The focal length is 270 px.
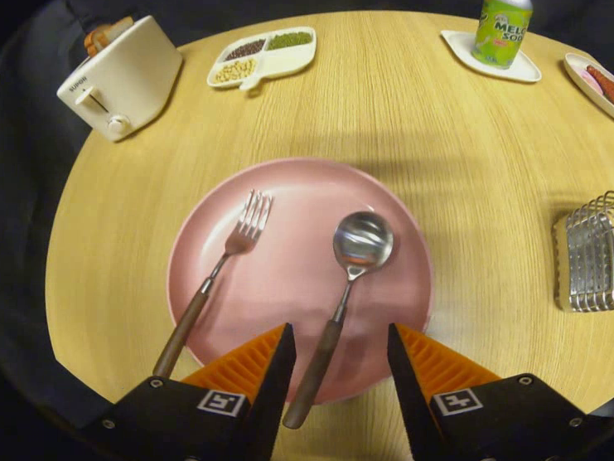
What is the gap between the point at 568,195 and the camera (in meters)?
0.173

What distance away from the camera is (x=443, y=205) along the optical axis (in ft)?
0.682

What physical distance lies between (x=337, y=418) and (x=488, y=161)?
299mm

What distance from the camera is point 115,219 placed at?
0.986 ft

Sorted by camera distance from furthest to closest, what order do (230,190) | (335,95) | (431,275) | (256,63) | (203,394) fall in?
1. (256,63)
2. (335,95)
3. (230,190)
4. (431,275)
5. (203,394)

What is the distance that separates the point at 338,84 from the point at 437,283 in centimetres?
26.9

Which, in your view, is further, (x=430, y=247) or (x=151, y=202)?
(x=151, y=202)

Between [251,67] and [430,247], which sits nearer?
[430,247]

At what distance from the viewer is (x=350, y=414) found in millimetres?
172

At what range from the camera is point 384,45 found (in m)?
0.292

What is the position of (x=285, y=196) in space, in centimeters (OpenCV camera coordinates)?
(-1.9, -3.4, 23.4)

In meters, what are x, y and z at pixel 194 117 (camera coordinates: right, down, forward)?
(-0.158, -0.171, 0.316)

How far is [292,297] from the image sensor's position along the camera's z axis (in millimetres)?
210

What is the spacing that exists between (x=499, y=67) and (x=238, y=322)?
466 mm

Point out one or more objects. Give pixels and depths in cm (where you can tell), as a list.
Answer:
- spoon (352, 259): 18.8 cm
- fork (217, 268): 20.8 cm
- white toaster (122, 85)
- green bottle (503, 23)
- pink plate (294, 193): 23.2 cm
- wire cutlery holder (613, 249)

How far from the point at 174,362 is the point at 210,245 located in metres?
0.122

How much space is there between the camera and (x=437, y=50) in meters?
0.268

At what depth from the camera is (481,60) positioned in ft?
0.786
